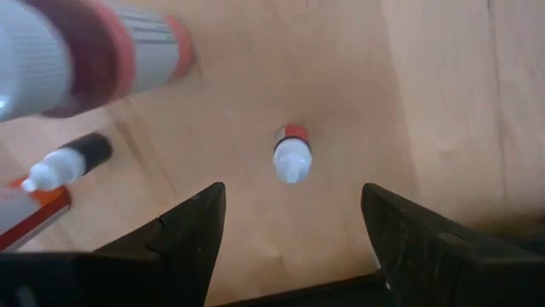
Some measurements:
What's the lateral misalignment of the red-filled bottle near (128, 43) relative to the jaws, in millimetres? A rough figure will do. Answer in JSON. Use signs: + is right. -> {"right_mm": -57}
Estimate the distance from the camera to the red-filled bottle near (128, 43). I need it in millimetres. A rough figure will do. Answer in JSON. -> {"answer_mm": 89}
